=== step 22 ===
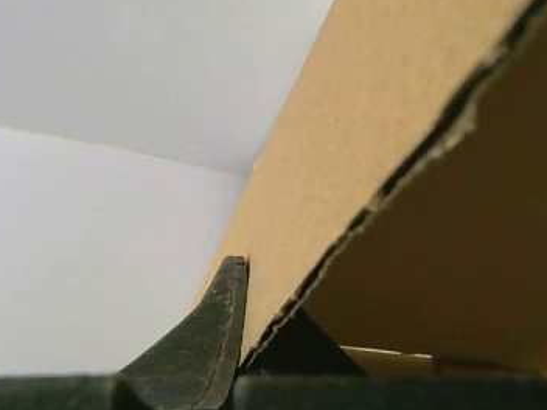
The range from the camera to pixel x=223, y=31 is 71.9 centimetres.
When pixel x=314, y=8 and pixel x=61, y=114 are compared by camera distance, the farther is pixel x=61, y=114.
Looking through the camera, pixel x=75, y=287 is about 81.9 centimetres away.
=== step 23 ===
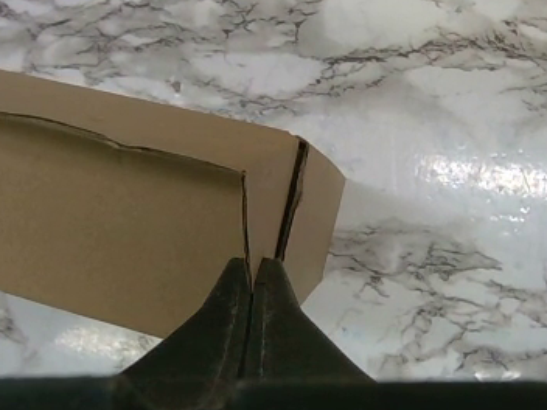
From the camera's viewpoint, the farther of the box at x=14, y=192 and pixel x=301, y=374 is the box at x=14, y=192.
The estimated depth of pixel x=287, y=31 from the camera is 34.8 centimetres.
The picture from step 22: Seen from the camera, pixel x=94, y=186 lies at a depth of 89.1 centimetres.
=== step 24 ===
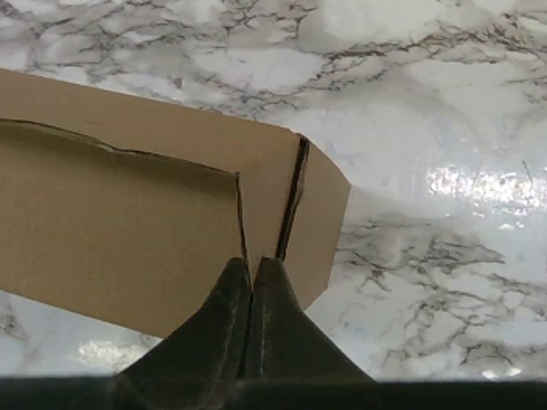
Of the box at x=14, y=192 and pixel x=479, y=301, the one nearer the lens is the box at x=14, y=192.
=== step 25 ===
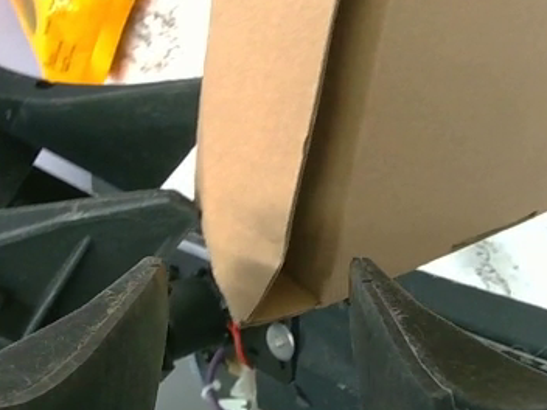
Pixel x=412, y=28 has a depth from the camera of 13.5 centimetres.
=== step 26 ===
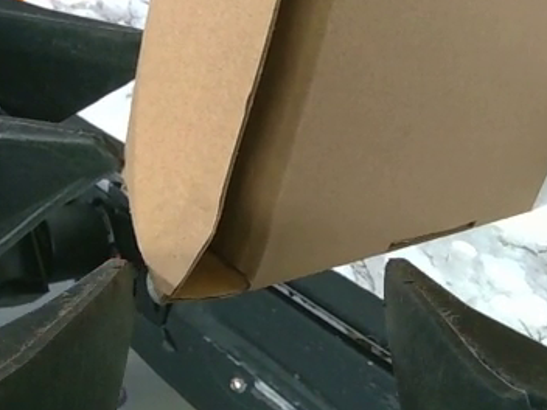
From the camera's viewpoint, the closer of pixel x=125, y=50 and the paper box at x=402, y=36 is the paper box at x=402, y=36.
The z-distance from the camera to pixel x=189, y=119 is 14.2 centimetres.
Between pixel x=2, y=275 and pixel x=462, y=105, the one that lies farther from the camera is pixel x=2, y=275.
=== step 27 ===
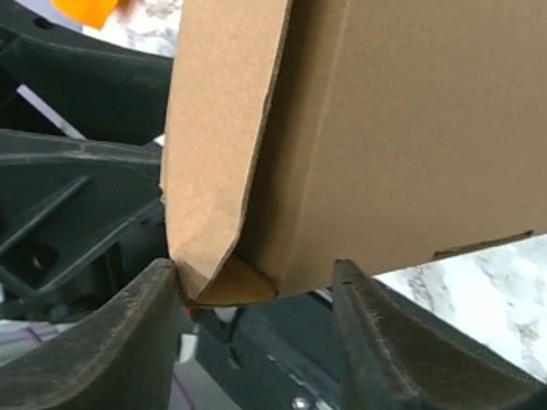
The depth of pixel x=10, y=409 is 6.4 centimetres.
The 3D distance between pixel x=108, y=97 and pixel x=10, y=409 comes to 20.4 centimetres.
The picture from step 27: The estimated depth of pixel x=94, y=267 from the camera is 46.1 centimetres.
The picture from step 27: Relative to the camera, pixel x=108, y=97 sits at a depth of 25.3 centimetres.
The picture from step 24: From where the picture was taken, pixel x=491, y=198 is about 32.5 centimetres away.
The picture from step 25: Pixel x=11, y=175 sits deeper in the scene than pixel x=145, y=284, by 12.0 centimetres.
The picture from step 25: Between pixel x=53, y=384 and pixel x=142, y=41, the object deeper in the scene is pixel x=142, y=41.
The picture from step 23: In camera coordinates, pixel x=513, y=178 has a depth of 32.6 centimetres.
